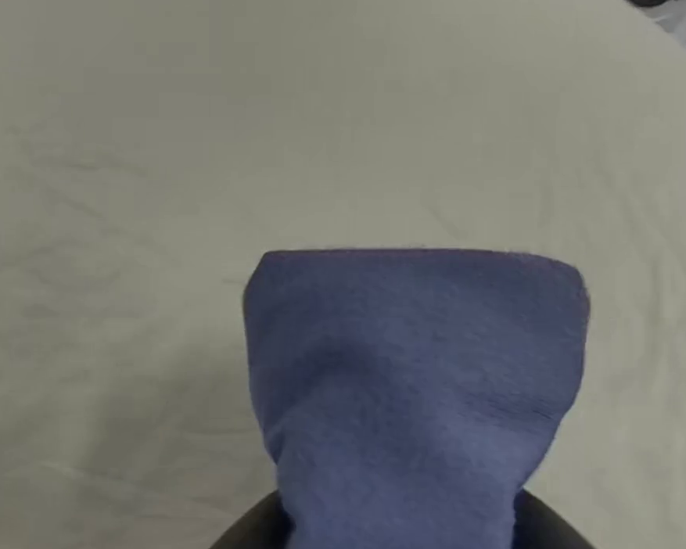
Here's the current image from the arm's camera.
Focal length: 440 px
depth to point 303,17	38.0 centimetres
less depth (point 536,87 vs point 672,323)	point 672,323
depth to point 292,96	33.5 centimetres
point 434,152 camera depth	35.1 centimetres
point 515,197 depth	35.6 centimetres
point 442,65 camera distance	40.6 centimetres
